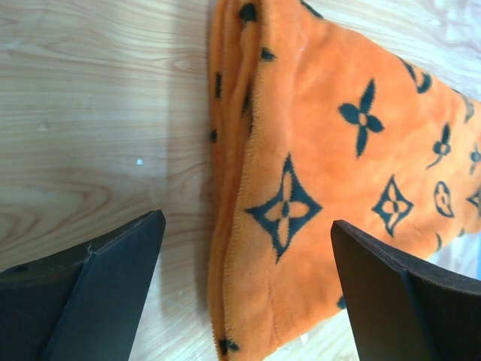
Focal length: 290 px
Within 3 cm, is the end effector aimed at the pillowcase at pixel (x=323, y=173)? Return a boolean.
false
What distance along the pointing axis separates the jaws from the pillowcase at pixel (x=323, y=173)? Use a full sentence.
The remaining forward travel before the fingers are even with the pillowcase at pixel (x=323, y=173) is 1.9 in.
